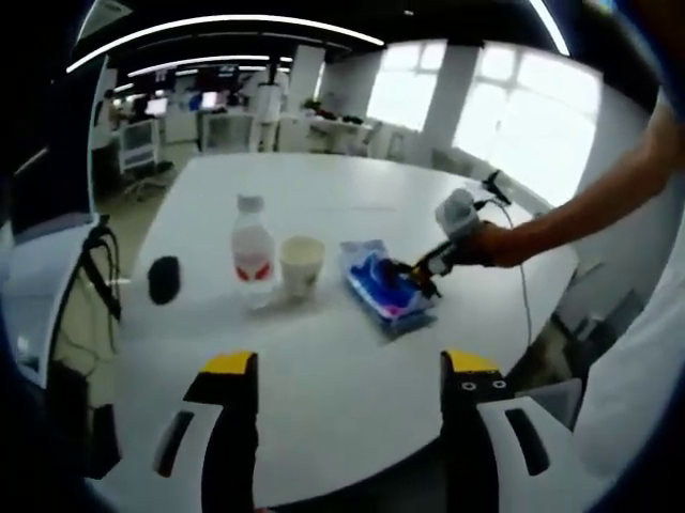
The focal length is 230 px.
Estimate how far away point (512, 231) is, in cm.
27.8
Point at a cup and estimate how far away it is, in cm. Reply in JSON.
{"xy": [302, 265], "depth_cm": 30.0}
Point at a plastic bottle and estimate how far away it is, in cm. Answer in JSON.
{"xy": [253, 257], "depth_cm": 25.3}
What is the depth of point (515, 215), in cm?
121.3
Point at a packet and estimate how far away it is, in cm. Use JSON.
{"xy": [387, 289], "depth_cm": 37.8}
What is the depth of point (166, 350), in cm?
21.6
